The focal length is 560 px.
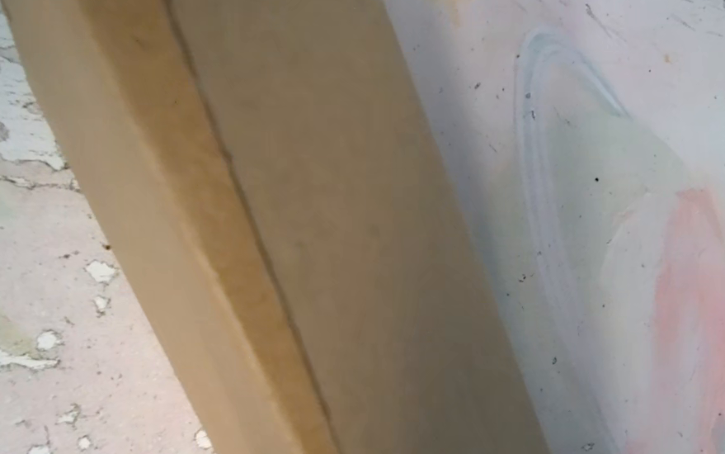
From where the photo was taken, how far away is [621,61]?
30.7cm

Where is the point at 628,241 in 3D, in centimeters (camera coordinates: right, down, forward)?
(15.0, 0.7, 29.2)

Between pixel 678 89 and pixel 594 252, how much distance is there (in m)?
0.12

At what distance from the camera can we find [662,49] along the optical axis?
321mm

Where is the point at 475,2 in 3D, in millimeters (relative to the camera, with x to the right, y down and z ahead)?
(57, -99, 277)

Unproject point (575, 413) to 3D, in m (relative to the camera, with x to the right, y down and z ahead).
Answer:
(0.110, 0.090, 0.264)

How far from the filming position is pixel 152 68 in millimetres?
72

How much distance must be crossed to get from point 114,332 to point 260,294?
0.15 meters

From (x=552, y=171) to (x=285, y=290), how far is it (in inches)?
9.23

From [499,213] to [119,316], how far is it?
163 mm

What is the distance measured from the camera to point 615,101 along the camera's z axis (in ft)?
0.99

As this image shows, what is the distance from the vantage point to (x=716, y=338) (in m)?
0.31

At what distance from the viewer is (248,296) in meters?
0.08

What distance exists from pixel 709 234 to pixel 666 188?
45 mm

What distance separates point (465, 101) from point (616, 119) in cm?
9.8

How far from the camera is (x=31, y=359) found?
0.644 feet

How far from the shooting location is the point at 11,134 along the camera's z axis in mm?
205

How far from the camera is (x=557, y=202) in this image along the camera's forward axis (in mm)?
278
